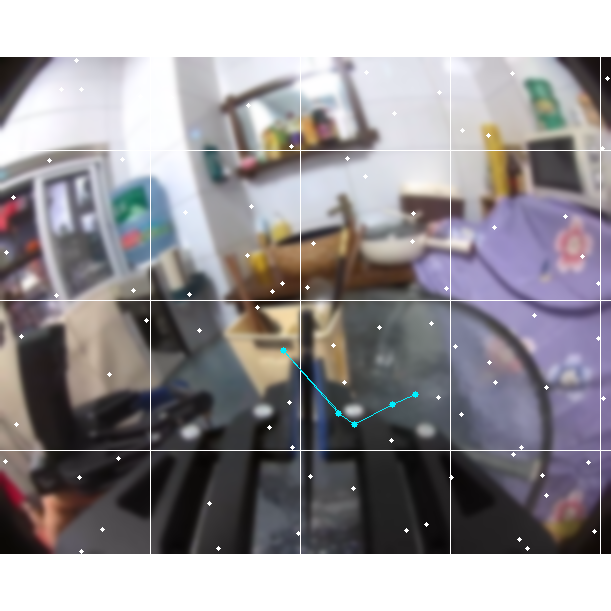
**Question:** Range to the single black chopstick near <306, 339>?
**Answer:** Around 119 millimeters

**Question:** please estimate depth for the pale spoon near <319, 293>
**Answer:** Around 287 millimeters

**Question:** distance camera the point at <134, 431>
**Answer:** Around 105 millimeters

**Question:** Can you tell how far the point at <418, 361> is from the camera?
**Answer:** Around 366 millimeters

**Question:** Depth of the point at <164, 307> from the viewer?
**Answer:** Around 877 millimeters

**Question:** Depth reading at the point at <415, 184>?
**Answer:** Around 834 millimeters

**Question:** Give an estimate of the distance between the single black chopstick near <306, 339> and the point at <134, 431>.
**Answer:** Around 129 millimeters

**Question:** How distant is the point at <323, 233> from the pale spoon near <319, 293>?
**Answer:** Around 932 millimeters

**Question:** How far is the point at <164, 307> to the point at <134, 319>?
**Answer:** Around 301 millimeters

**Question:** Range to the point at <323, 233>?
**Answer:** Around 1150 millimeters

